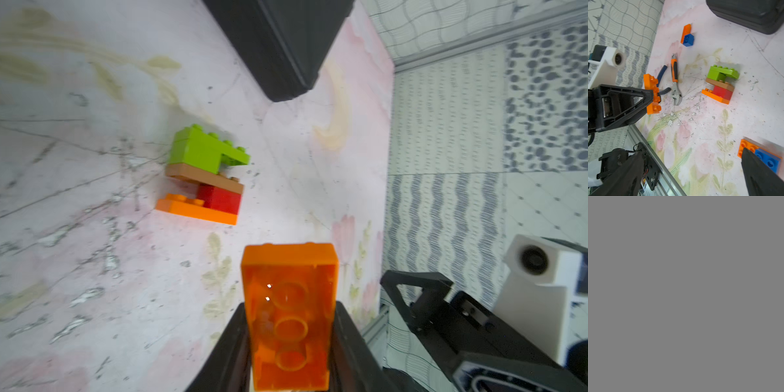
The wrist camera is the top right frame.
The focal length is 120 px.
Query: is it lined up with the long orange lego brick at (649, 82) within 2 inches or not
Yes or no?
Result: No
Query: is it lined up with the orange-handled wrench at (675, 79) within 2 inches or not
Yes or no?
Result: No
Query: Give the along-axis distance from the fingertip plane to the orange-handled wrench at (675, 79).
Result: Approximately 33.2 centimetres
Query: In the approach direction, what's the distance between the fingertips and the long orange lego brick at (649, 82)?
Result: Approximately 11.7 centimetres
